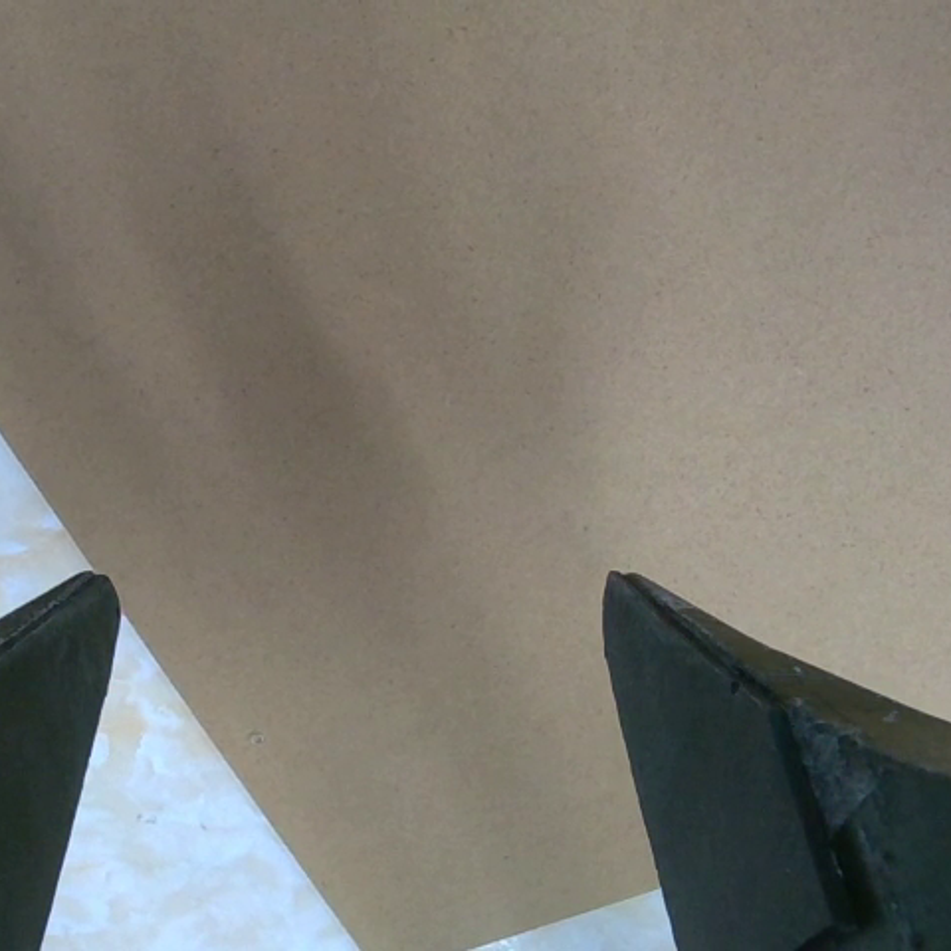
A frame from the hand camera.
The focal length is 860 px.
The arm's lateral step to align the jaws with the brown backing board near column 450, row 306 is 2.2 centimetres to the right.
Moving straight along its axis, the tool tip reaches the level of the brown backing board near column 450, row 306 after 7.9 centimetres.
